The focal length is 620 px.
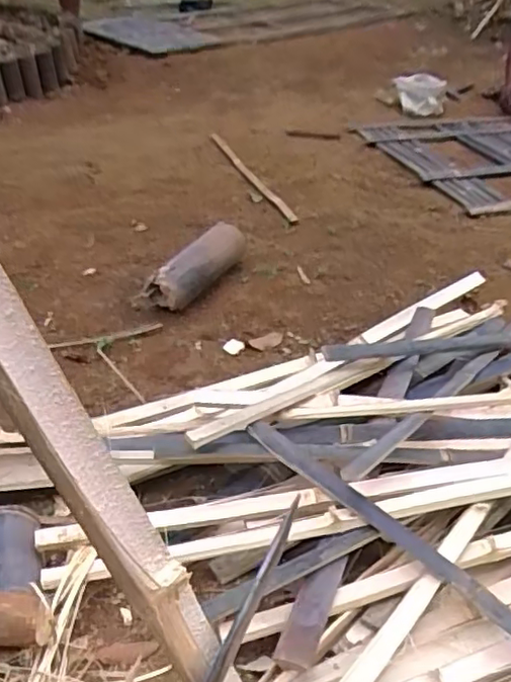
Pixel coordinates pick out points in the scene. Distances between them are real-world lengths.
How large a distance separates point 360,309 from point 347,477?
2.800 feet

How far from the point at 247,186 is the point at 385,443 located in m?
1.38

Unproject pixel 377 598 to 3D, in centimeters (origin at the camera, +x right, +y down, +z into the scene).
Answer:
(16.3, 34.1, 79.3)

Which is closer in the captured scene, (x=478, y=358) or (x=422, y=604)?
(x=422, y=604)

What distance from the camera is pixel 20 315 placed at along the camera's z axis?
11.14 inches

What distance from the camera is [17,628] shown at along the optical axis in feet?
2.20

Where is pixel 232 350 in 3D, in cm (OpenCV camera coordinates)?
(-5.2, 2.4, 138.4)

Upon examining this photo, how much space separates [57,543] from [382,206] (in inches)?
64.59

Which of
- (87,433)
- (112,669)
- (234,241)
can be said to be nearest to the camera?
(87,433)

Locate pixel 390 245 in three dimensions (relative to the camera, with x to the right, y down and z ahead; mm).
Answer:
(387, -269, 1861)

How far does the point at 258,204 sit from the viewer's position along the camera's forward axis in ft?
6.46

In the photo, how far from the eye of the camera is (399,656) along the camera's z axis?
73.2 cm

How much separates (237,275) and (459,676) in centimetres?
109.0

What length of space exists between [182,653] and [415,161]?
250.7cm

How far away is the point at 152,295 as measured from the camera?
1.45m

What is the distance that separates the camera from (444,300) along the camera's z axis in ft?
4.79

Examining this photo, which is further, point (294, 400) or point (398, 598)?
point (294, 400)

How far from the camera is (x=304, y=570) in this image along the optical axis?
0.79 meters

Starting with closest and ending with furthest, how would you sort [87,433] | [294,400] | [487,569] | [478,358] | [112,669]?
[87,433] → [112,669] → [487,569] → [294,400] → [478,358]

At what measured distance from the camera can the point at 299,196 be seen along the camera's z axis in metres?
2.08

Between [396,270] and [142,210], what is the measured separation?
0.82m

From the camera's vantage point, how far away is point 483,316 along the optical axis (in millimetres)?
1398

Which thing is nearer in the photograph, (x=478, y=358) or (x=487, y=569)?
(x=487, y=569)
